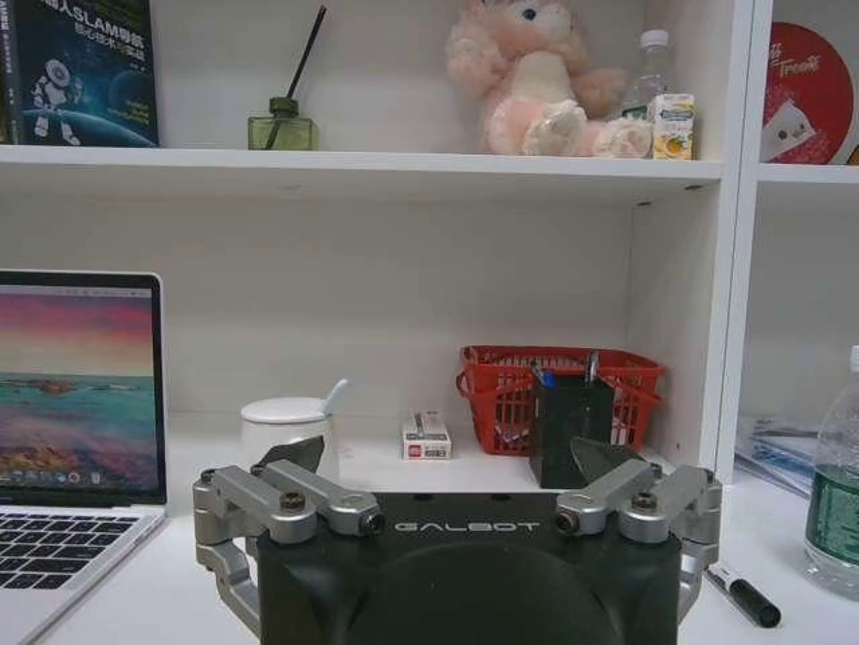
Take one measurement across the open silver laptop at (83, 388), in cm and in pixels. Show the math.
Actual span ≈ 24.5 cm
Edges: (83, 273), (83, 594)
Span in pixels = 594 − 273 = 321 px
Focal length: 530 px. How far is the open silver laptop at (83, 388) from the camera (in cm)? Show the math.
Depth = focal length × actual span / span in pixels = 530 × 24.5 / 321 = 40.5 cm
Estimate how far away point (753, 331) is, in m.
0.781
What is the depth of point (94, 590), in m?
0.351
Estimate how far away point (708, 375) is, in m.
0.556
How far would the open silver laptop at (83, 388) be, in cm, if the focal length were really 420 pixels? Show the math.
Depth = focal length × actual span / span in pixels = 420 × 24.5 / 321 = 32.1 cm
